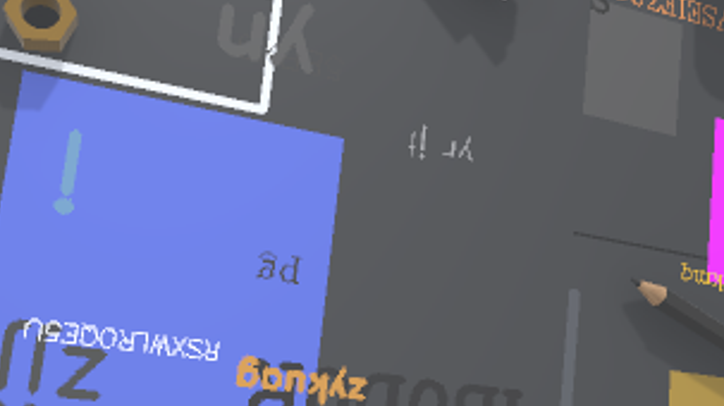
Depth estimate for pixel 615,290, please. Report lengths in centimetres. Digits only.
26.0
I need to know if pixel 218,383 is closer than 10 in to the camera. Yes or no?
Yes
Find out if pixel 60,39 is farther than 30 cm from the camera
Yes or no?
No
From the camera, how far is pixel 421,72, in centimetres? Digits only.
24.8
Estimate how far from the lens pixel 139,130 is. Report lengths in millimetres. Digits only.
212
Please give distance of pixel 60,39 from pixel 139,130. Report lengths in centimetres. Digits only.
3.1
